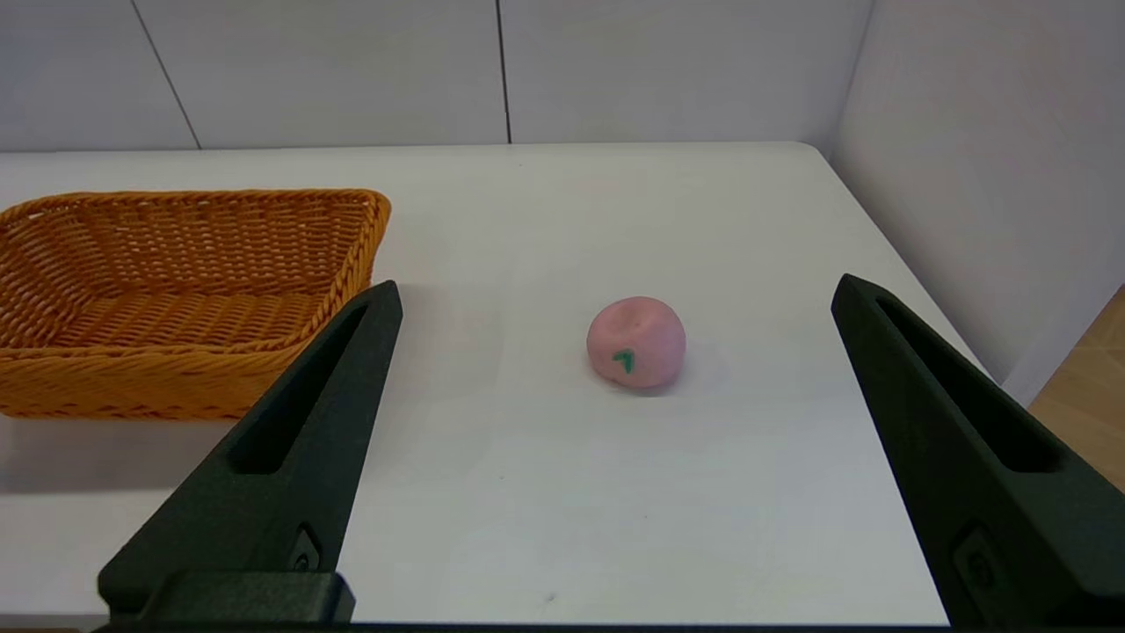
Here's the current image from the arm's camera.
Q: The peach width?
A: about 0.063 meters
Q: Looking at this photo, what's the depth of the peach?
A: about 0.348 meters
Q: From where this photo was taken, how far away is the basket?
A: about 0.462 meters
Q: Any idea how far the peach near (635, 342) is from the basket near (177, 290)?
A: about 0.376 meters
